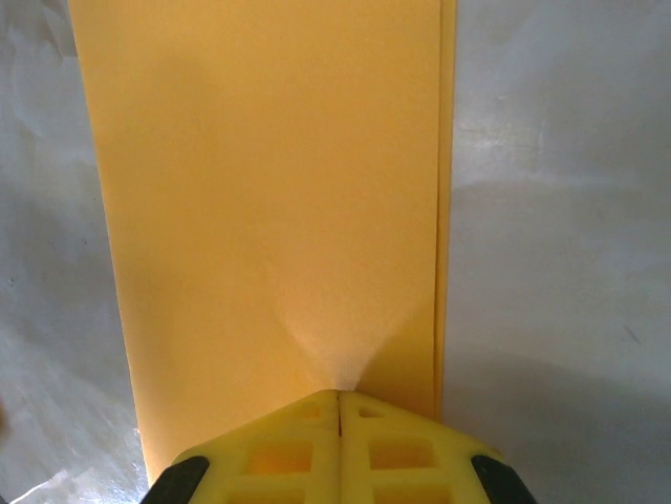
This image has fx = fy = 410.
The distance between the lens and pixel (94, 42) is 107 millimetres.
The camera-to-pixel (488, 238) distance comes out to 67 millimetres.
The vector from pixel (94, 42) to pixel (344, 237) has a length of 87 millimetres.
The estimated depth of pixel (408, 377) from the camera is 82 millimetres.
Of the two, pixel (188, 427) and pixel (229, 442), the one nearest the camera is pixel (229, 442).
